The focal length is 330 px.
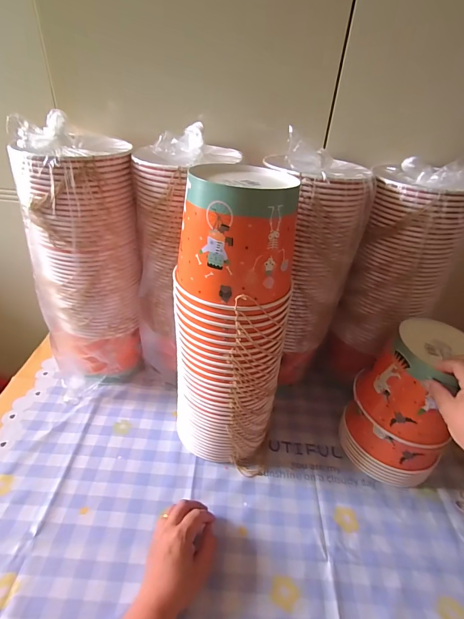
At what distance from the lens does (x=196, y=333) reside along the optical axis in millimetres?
439

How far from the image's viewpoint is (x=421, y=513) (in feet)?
1.72

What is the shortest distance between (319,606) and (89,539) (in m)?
0.32

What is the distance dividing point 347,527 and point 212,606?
0.22 m

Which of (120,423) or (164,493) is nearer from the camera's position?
(164,493)

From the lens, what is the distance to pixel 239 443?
0.54m

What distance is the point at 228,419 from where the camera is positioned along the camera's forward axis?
495mm

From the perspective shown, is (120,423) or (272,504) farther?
(120,423)

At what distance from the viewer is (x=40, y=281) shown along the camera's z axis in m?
0.54

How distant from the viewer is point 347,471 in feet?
1.88

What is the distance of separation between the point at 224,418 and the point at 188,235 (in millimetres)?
277

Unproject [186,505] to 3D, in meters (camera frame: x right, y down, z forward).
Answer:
(-0.063, 0.268, 0.452)

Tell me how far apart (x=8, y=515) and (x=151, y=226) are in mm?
468

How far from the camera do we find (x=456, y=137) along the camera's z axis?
67.8 cm

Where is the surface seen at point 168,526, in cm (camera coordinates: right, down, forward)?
(-8.1, 27.7, 42.4)

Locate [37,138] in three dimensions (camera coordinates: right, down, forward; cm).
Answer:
(-27.9, -24.5, 47.5)

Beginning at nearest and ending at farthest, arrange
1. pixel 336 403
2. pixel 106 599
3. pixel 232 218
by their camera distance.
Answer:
1. pixel 232 218
2. pixel 106 599
3. pixel 336 403

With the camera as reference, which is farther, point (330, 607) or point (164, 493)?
point (164, 493)

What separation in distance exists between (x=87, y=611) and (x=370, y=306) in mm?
578

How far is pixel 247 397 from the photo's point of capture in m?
0.47

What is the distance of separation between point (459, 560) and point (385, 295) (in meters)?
0.40

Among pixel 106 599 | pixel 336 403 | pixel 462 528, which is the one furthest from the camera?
pixel 336 403

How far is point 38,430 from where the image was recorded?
1.933ft
